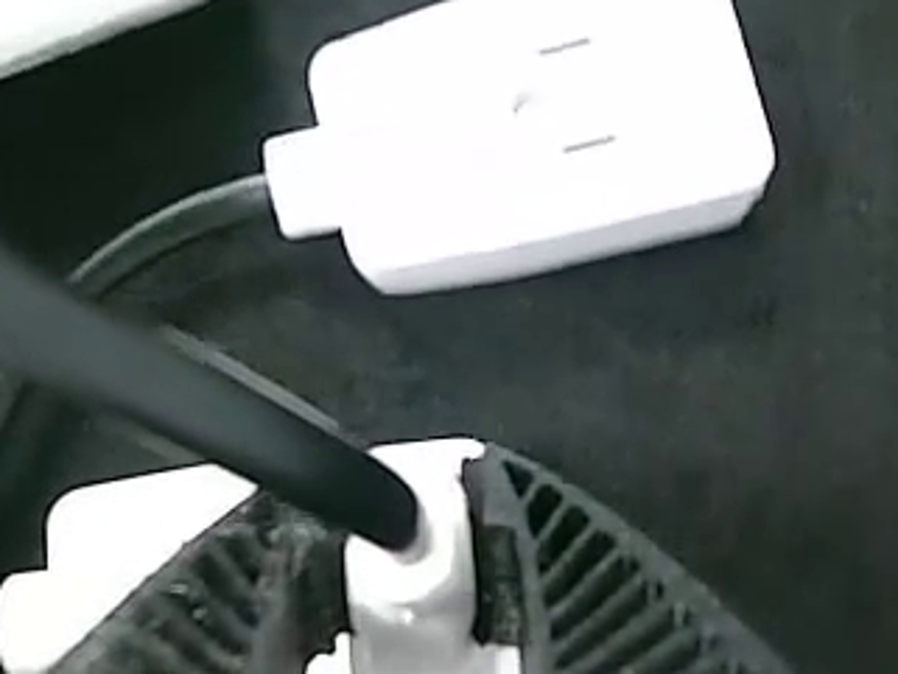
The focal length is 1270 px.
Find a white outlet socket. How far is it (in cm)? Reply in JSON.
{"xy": [532, 116], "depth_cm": 14.1}
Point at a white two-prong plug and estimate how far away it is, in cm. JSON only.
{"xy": [409, 627], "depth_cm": 12.0}
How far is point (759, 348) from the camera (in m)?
0.15
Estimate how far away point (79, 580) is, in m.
0.14
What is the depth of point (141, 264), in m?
0.16
